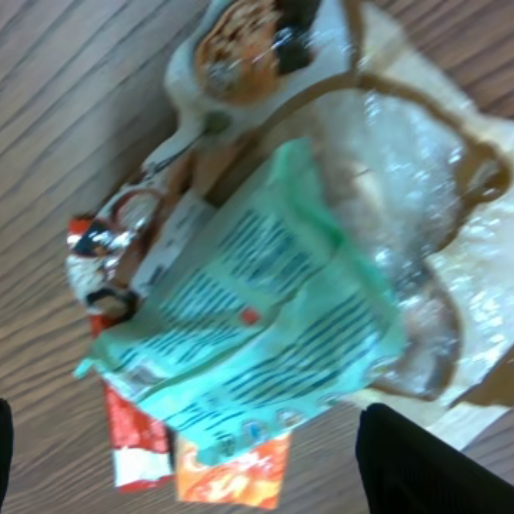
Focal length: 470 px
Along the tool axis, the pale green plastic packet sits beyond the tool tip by 2.1 inches.
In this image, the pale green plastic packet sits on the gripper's right.
